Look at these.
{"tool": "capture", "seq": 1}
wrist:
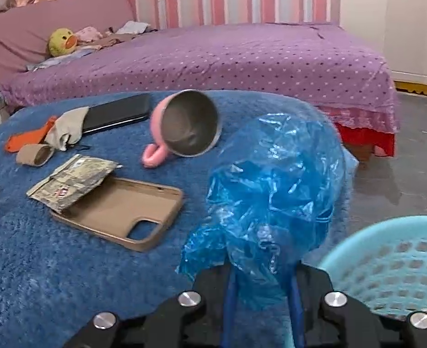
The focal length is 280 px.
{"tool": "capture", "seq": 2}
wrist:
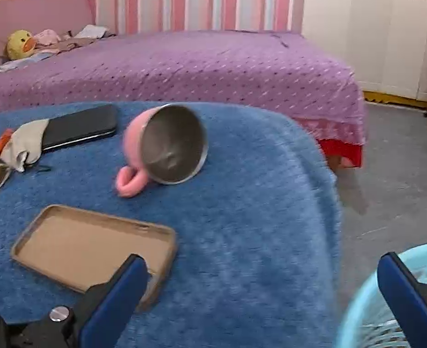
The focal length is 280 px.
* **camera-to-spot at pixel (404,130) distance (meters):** 1.671
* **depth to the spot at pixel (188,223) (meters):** 0.233
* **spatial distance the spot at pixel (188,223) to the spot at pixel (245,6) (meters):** 2.825
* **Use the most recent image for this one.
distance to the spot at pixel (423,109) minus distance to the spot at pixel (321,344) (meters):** 1.945
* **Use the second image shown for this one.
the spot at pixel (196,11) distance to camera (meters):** 2.547
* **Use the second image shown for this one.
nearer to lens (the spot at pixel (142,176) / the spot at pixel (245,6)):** spot at pixel (142,176)
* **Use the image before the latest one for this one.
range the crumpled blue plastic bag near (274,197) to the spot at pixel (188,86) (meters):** 1.029
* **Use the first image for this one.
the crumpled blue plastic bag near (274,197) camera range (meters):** 0.097
